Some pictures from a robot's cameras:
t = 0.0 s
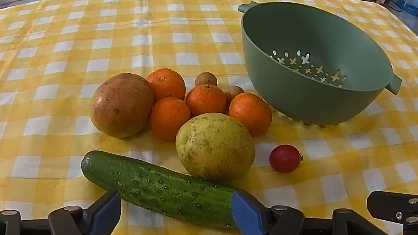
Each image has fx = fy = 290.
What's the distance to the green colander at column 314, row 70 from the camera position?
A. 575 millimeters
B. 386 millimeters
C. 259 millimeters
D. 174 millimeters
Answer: B.
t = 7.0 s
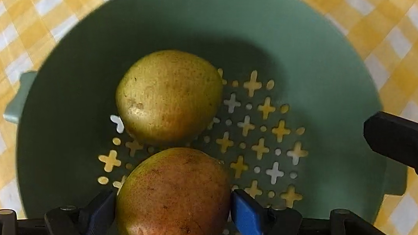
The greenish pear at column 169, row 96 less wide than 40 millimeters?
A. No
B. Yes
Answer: A.
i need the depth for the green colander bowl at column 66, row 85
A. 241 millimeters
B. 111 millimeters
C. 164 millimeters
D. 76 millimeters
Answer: C.
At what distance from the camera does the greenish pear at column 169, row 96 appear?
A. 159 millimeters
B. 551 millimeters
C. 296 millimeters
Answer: A.
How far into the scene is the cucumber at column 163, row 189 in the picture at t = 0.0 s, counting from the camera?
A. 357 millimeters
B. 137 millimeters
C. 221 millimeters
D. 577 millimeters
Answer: C.
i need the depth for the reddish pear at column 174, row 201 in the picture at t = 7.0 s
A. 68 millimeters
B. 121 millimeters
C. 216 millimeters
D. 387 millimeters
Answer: B.
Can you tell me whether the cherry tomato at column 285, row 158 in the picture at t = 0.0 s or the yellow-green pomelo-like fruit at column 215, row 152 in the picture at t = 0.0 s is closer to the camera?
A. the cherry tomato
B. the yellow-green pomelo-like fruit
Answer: B.
